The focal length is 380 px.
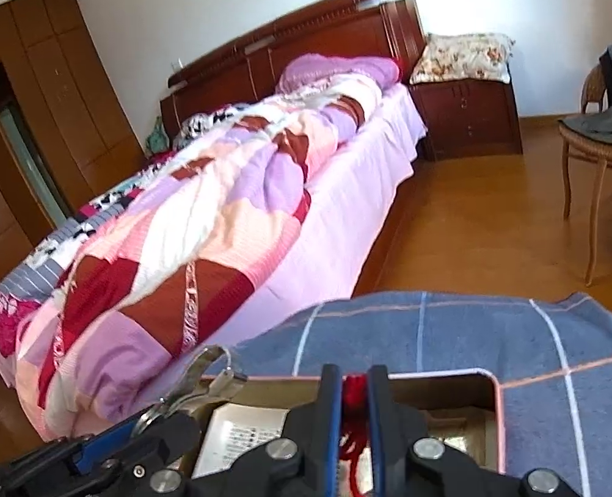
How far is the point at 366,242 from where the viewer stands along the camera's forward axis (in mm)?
1175

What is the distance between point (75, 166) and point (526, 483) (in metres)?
3.468

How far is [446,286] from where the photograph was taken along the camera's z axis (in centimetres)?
117.0

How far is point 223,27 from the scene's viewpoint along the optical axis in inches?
91.85

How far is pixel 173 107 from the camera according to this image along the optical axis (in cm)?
270.6

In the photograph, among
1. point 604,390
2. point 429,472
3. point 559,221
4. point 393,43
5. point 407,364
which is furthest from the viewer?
point 393,43

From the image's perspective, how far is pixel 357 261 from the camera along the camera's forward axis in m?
1.106

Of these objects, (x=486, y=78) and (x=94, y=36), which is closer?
(x=486, y=78)

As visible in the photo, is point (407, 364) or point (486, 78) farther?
point (486, 78)

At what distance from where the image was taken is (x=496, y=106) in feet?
5.259

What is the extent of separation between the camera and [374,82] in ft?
5.231

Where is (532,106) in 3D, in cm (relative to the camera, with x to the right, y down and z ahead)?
(130.7, -88.3, 181.2)

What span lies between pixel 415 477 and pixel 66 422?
0.802 metres

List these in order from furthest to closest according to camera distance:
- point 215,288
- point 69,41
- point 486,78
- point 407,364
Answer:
point 69,41 → point 486,78 → point 215,288 → point 407,364

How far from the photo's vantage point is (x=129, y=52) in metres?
2.764

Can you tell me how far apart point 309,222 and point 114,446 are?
31.12 inches

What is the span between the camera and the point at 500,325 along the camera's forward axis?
22.3 centimetres

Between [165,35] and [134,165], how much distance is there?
4.201ft

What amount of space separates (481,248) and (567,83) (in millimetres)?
1353

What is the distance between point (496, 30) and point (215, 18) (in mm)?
1877

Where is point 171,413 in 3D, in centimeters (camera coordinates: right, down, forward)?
(-6.5, 7.5, 15.5)

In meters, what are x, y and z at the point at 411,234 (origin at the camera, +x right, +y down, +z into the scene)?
(0.429, -0.062, 1.493)

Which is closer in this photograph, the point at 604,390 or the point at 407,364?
the point at 604,390
